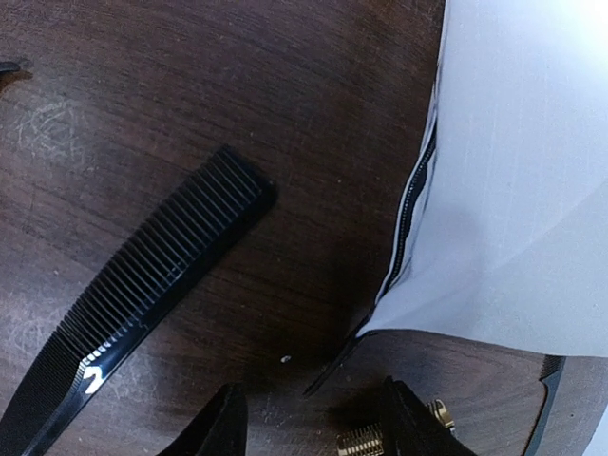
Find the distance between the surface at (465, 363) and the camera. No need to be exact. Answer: 13cm.
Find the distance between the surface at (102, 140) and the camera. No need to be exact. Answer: 8cm.
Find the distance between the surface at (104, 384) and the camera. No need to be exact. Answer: 9cm.
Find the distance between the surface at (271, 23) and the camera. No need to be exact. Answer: 10cm.
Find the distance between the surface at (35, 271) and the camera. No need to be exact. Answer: 8cm.
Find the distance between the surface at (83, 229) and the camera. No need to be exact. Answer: 8cm.
